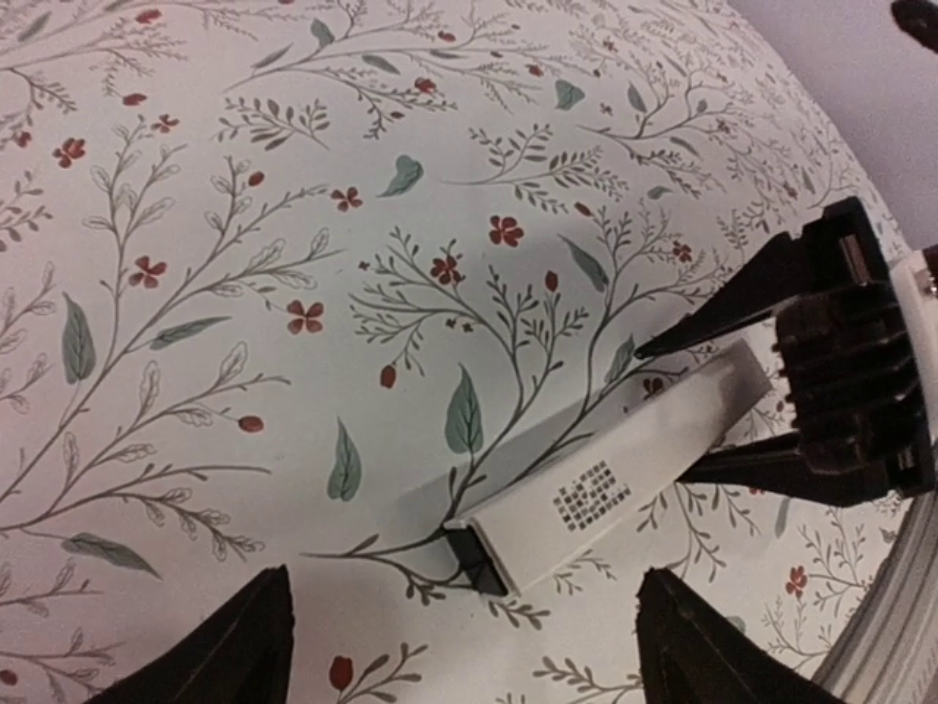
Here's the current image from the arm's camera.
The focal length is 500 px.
Compared with the jaws, is the thin white floral cloth at column 308, row 233 on the left or the right?
1: left 2: right
1
Looking down the gripper's axis, how far ahead of the tips is the thin white floral cloth at column 308, row 233?
1: 11.9 cm 2: 6.0 cm 3: 23.3 cm
1
Teleop check: in the wrist view, should I jog up or down to line up with the thin white floral cloth at column 308, row 233, and how far?
1: 4.7 cm up 2: 4.7 cm down
1
